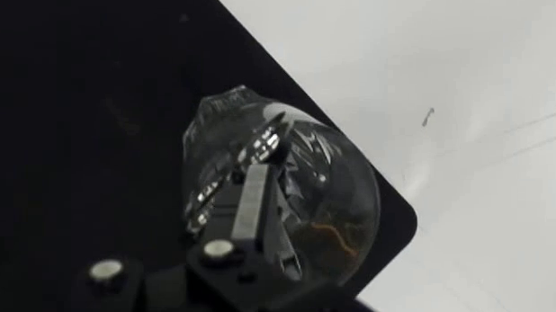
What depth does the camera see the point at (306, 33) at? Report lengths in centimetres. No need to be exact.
approximately 38 centimetres

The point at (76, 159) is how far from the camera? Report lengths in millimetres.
approximately 365 millimetres

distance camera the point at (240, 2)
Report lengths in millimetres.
approximately 362 millimetres

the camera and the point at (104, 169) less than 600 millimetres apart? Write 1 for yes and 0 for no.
1

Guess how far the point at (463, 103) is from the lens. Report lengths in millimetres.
approximately 413 millimetres

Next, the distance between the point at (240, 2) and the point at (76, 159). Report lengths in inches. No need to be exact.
approximately 5 inches

